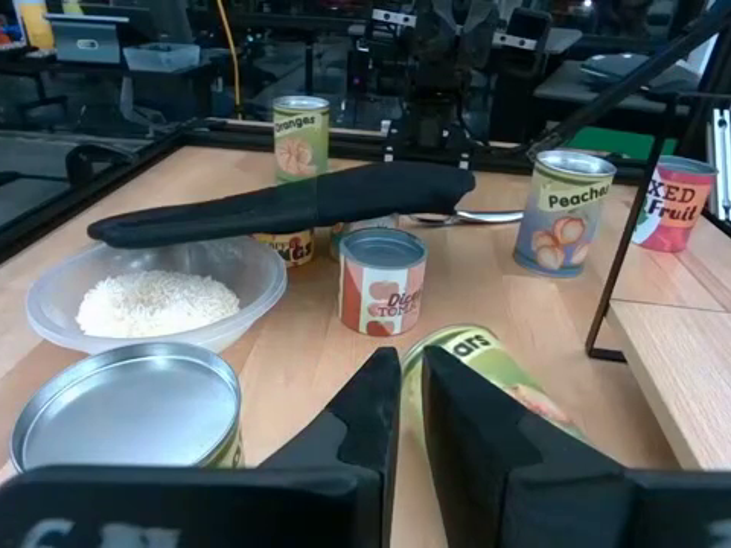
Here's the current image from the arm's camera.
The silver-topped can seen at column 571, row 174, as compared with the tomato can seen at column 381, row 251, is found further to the right in the image.
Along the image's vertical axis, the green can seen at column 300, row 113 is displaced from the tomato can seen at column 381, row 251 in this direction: up.
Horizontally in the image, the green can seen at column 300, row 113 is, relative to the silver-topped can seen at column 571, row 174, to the left.
